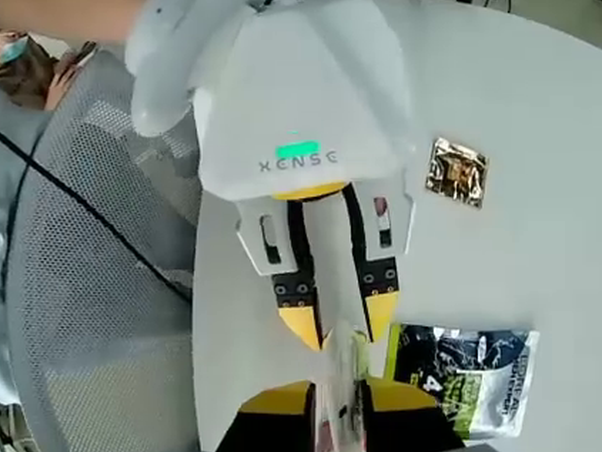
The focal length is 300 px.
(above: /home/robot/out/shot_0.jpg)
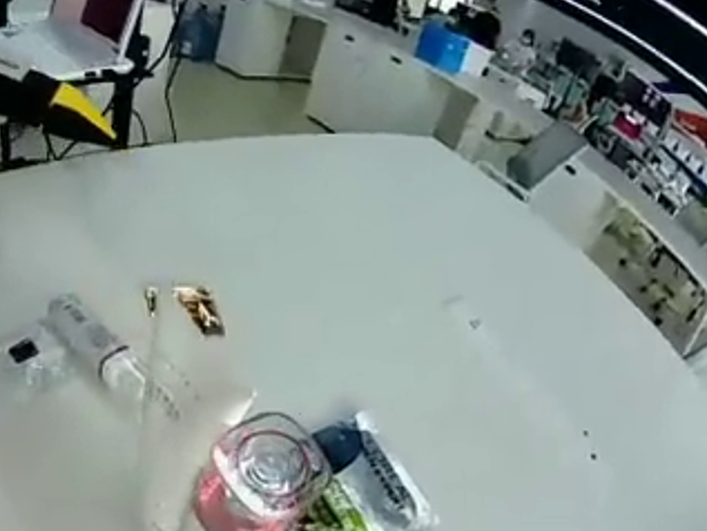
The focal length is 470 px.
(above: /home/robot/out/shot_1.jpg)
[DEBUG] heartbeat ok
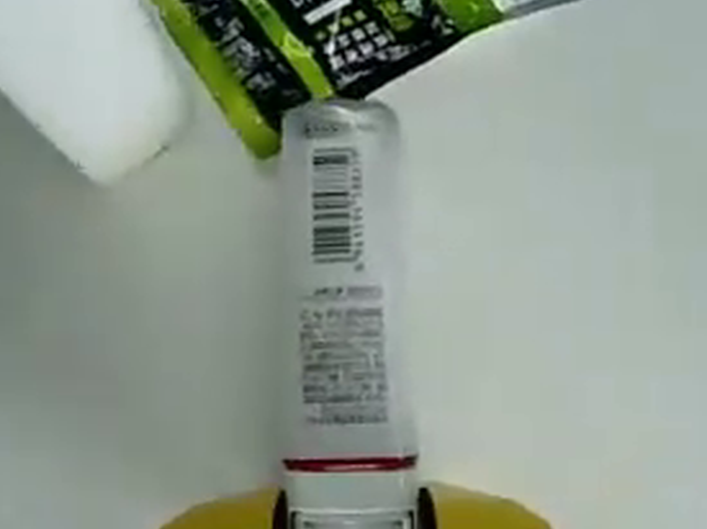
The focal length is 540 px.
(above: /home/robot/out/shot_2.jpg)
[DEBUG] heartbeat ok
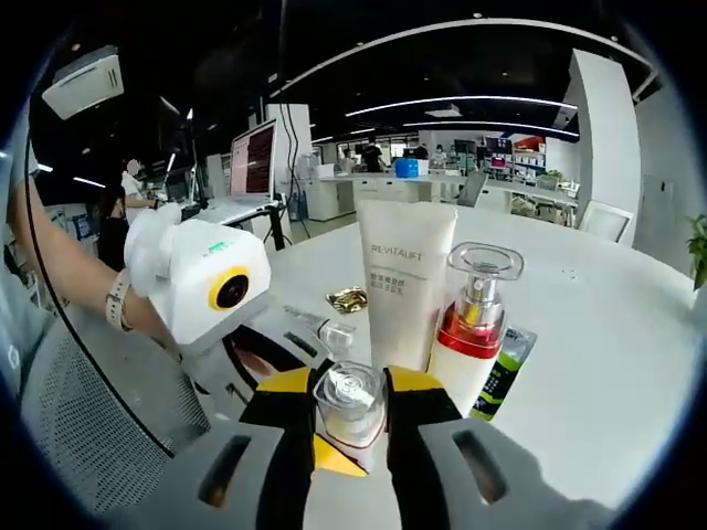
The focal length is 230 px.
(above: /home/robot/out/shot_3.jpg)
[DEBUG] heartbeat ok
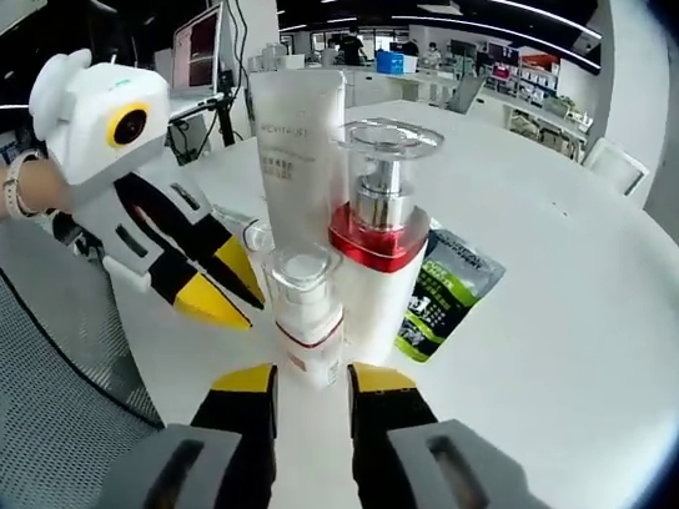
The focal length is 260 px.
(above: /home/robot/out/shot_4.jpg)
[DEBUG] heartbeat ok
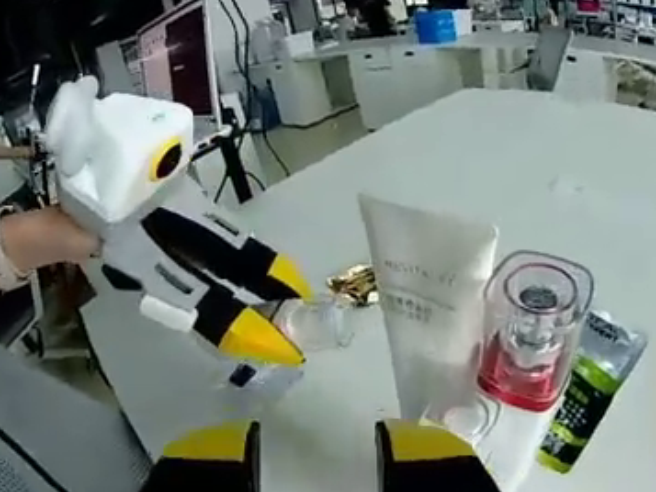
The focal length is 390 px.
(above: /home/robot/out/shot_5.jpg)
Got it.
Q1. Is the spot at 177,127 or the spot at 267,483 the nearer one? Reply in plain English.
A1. Of the spot at 177,127 and the spot at 267,483, the camera is closer to the spot at 177,127.

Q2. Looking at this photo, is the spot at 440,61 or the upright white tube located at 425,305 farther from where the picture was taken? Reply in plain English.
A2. Comparing the spot at 440,61 with the upright white tube located at 425,305, the object at greater depth is the spot at 440,61.

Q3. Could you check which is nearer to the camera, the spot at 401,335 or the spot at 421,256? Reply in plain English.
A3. Between the spot at 401,335 and the spot at 421,256, the one closer to the camera is the spot at 421,256.

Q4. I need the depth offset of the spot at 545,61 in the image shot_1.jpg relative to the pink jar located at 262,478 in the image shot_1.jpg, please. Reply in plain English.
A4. From the viewpoint, the spot at 545,61 in the image shot_1.jpg is farther than the pink jar located at 262,478 in the image shot_1.jpg by approximately 4.748 m.

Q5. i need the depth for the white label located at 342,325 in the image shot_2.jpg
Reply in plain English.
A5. The camera is separated from the white label located at 342,325 in the image shot_2.jpg by 0.108 m.

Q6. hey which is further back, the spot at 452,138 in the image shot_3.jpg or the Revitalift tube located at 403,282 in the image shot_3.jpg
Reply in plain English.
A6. Of the spot at 452,138 in the image shot_3.jpg and the Revitalift tube located at 403,282 in the image shot_3.jpg, the camera is farther from the spot at 452,138 in the image shot_3.jpg.

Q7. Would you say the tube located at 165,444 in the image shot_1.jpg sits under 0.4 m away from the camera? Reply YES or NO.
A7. YES.

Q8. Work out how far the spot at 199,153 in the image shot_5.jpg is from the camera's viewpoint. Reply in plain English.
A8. From the look of it, the spot at 199,153 in the image shot_5.jpg is 0.590 m from the camera.

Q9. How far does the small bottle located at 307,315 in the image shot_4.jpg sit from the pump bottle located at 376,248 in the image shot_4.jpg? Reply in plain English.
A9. distance from the pump bottle located at 376,248 in the image shot_4.jpg to the small bottle located at 307,315 in the image shot_4.jpg is roughly 0.039 m

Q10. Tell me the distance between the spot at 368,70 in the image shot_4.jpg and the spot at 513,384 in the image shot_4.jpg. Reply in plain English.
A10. The distance separating the spot at 368,70 in the image shot_4.jpg and the spot at 513,384 in the image shot_4.jpg is roughly 3.206 m.

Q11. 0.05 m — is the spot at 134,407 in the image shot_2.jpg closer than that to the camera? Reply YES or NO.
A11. NO.

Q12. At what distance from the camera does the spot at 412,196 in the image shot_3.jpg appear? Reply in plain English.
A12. In camera coordinates, the spot at 412,196 in the image shot_3.jpg has a depth of 2.751 m.

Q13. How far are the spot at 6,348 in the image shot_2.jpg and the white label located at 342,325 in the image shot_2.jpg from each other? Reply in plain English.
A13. The spot at 6,348 in the image shot_2.jpg and the white label located at 342,325 in the image shot_2.jpg are 0.104 m apart.

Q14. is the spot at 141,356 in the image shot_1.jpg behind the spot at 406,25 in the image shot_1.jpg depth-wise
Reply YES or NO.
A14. NO.

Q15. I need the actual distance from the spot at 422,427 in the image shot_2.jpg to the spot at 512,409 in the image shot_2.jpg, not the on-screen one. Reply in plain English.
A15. In the real scene, the spot at 422,427 in the image shot_2.jpg and the spot at 512,409 in the image shot_2.jpg are separated by 0.023 m, point to point.

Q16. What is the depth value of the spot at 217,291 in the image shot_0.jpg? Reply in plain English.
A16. The spot at 217,291 in the image shot_0.jpg is at a depth of 0.287 m.

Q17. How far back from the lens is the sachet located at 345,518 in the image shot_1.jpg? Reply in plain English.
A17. The depth of the sachet located at 345,518 in the image shot_1.jpg is 0.303 m.

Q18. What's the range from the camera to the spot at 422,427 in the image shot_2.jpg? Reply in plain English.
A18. The spot at 422,427 in the image shot_2.jpg is at a depth of 0.128 m.

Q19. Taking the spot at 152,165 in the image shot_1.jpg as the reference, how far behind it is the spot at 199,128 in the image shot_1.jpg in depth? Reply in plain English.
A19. The camera's distance to the spot at 199,128 in the image shot_1.jpg is greater than its distance to the spot at 152,165 in the image shot_1.jpg by 1.941 m.

